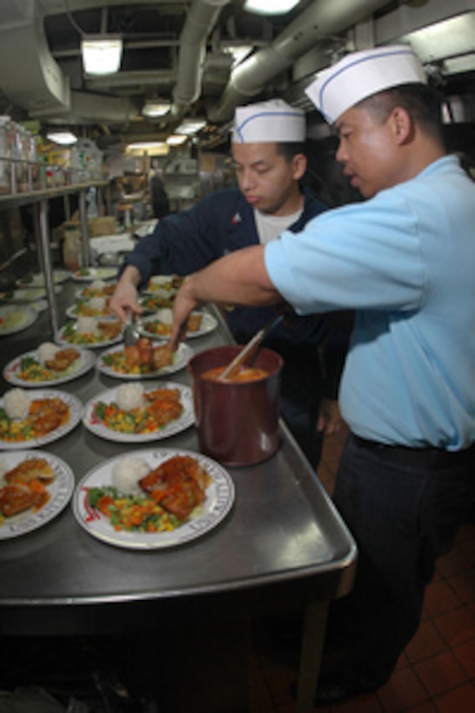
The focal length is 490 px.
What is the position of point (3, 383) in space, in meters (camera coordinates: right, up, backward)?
(-1.07, -0.12, -2.24)

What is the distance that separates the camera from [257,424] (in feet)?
4.83

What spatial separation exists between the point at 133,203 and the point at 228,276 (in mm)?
8661

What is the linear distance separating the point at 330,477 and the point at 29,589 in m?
2.97

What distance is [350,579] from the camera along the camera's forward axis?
1.21 m

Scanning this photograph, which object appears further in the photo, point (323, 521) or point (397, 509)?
point (397, 509)

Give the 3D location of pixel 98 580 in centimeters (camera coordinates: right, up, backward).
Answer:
(-32, -52, -115)

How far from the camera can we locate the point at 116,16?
687 cm

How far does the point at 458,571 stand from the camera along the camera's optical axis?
116 inches

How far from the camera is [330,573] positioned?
116 centimetres

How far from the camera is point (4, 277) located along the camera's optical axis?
3.39m

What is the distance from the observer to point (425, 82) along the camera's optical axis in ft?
4.94

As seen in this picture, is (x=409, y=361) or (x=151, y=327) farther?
(x=151, y=327)

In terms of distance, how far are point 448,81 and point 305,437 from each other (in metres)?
2.77

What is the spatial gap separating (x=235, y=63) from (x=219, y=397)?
22.4ft

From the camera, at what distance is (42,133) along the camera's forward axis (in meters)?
8.88

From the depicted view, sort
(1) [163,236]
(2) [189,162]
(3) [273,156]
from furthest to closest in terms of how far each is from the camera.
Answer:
1. (2) [189,162]
2. (1) [163,236]
3. (3) [273,156]

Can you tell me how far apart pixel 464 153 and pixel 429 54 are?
72 cm

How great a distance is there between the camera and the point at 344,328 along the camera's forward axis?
209 cm

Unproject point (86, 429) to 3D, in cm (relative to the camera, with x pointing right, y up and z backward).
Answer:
(-56, -27, -183)

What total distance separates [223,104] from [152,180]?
2066 millimetres

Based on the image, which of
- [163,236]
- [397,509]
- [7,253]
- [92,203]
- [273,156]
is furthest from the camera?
[92,203]

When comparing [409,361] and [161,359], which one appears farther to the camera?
[161,359]
